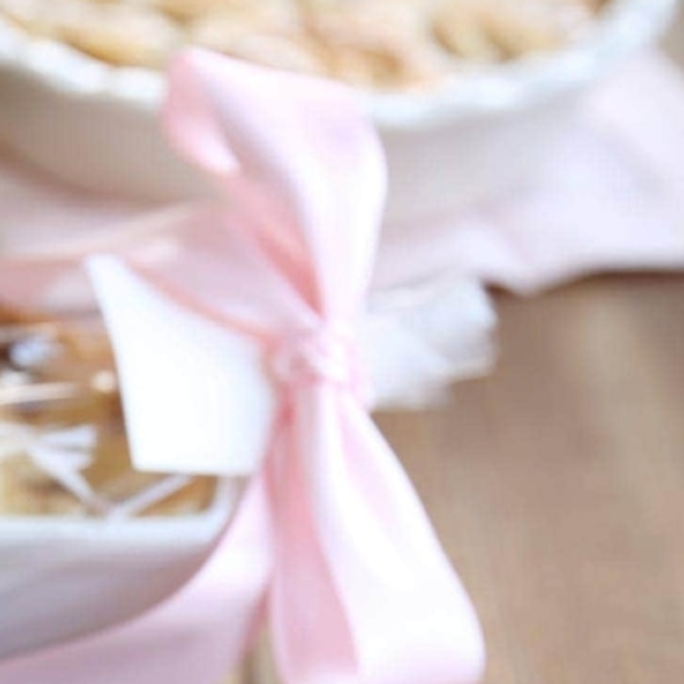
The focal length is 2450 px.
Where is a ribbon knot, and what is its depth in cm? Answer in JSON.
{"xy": [319, 359], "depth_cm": 60.1}
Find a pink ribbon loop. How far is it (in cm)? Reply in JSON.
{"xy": [308, 325], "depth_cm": 60.5}
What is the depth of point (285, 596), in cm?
60.7
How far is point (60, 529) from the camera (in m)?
0.59
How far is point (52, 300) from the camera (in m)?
0.66
